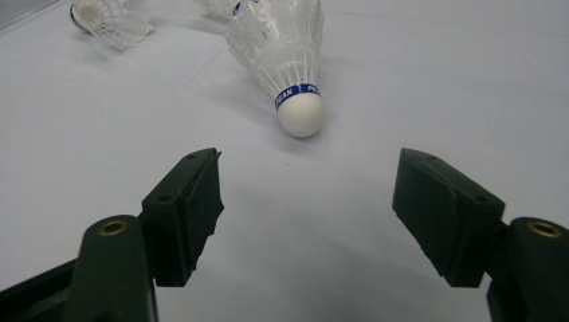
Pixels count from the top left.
1. From the spot at (x=473, y=20), how far is the spot at (x=252, y=172)?
(A) 0.22 metres (B) 0.39 metres
A
2. Measure the spot at (x=297, y=205) to the spot at (x=256, y=193), straight line. Measure in metres. No need to be exact.
0.02 metres
3. Let me know how far beyond the spot at (x=161, y=273) the spot at (x=252, y=172) sits along the viewing direction.
(A) 0.04 metres (B) 0.08 metres
B
4. In this picture, how far from the camera is the spot at (x=307, y=149)?
(A) 0.16 metres (B) 0.09 metres
A
